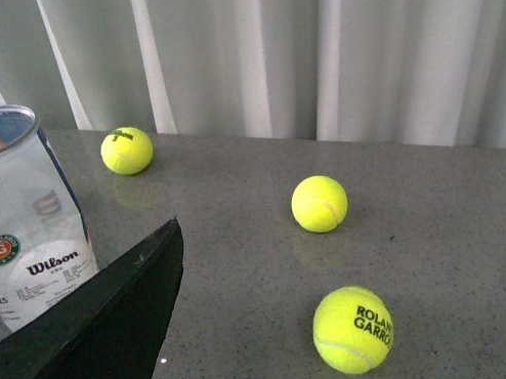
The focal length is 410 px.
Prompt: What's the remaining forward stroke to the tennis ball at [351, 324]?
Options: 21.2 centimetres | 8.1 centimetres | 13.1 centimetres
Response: 13.1 centimetres

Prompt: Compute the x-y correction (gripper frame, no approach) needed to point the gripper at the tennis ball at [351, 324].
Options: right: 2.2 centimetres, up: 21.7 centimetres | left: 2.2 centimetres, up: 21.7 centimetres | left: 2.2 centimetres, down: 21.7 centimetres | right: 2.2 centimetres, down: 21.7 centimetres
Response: right: 2.2 centimetres, down: 21.7 centimetres

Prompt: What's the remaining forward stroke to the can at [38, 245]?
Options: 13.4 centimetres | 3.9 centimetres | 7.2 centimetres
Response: 13.4 centimetres

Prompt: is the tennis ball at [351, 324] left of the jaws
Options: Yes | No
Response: No

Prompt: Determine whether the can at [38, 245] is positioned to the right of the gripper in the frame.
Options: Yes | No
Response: No

